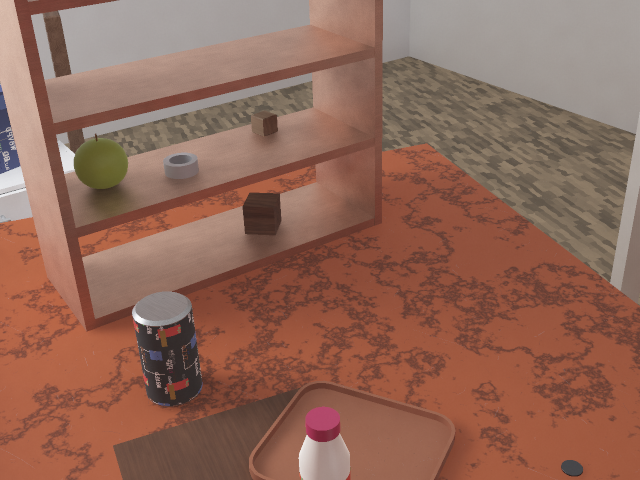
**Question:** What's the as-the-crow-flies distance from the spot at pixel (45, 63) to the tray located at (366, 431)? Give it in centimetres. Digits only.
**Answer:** 297.9

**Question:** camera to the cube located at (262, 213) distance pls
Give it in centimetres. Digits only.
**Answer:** 122.6

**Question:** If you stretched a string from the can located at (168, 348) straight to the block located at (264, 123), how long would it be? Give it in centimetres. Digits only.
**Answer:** 46.0

